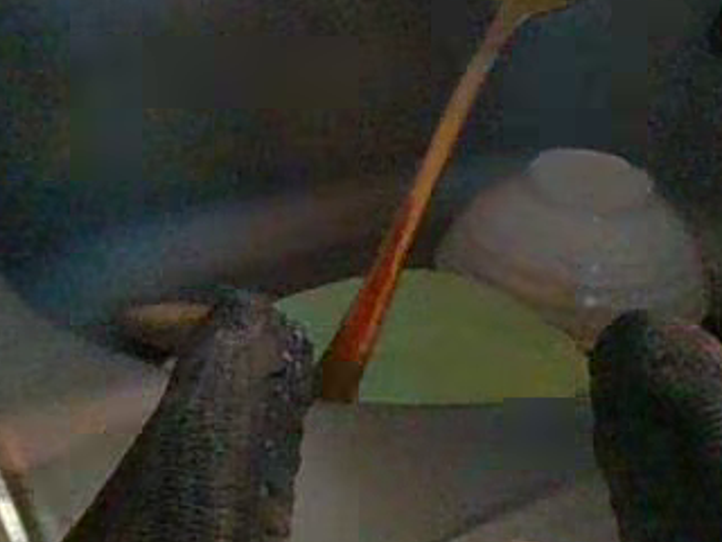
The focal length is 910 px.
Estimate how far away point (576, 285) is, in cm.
47.1
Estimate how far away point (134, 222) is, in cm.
47.0
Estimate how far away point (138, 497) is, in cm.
6.9
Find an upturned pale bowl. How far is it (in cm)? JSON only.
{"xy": [571, 231], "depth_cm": 47.6}
